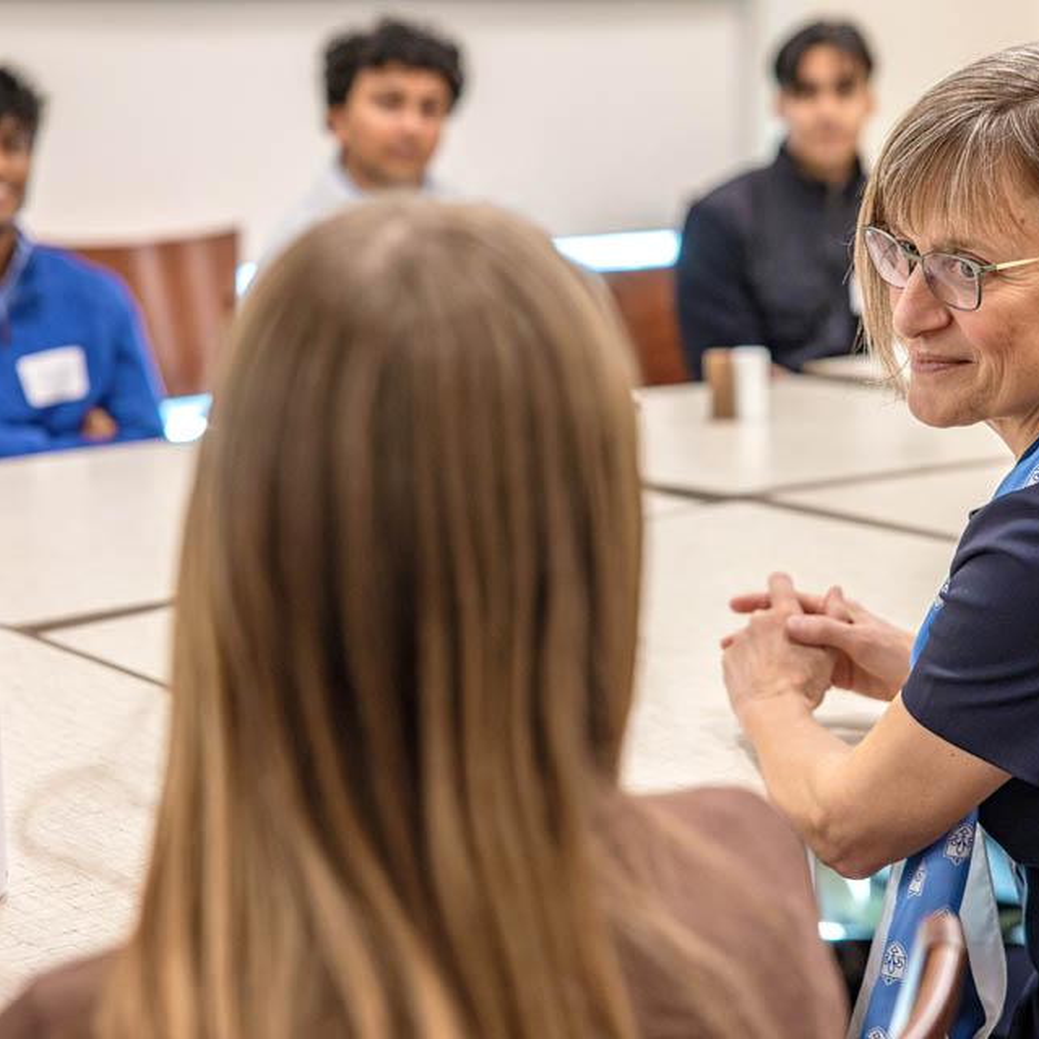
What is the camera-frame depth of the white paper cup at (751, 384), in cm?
316.8
